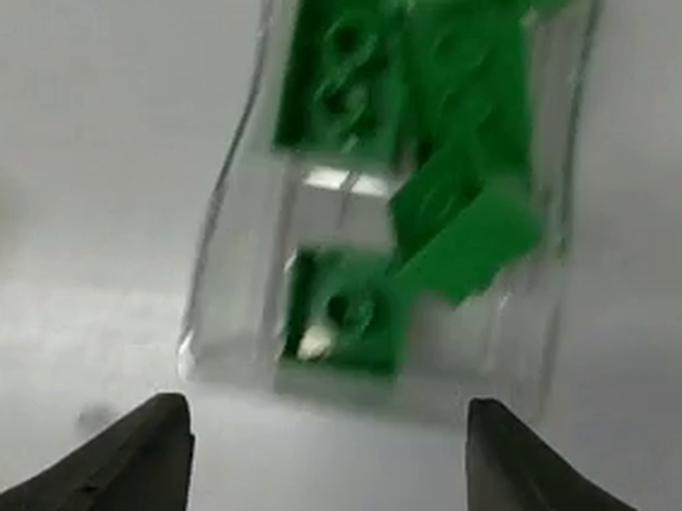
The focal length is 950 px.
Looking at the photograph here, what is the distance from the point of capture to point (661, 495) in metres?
0.26

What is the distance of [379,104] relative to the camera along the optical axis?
241mm

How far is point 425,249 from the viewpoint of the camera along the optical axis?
224 millimetres

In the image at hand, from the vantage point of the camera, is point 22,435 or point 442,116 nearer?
point 442,116

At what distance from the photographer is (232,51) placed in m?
0.28

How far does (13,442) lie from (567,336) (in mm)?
162

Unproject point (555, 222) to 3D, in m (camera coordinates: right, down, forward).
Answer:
(0.060, -0.009, 0.264)

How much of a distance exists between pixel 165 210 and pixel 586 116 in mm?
122

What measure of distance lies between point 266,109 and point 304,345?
74 mm

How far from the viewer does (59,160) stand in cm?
27.8

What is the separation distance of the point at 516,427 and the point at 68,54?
20.2cm

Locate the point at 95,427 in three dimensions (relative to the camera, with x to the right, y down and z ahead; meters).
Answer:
(-0.071, 0.050, 0.273)

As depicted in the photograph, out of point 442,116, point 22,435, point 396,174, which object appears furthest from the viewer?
point 22,435

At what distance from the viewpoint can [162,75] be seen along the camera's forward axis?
27.7 cm

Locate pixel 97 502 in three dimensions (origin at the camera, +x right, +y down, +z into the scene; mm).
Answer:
(-26, 26, 99)

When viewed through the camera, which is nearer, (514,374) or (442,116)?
(442,116)

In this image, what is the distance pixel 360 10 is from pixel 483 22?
0.03 meters

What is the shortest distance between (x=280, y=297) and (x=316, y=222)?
0.077ft

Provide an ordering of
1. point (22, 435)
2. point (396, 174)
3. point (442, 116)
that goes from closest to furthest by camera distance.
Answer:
point (442, 116), point (396, 174), point (22, 435)

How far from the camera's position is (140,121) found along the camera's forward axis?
0.907ft

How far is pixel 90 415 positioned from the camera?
0.27 metres

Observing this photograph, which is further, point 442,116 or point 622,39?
point 622,39

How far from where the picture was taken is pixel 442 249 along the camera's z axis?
0.22 m
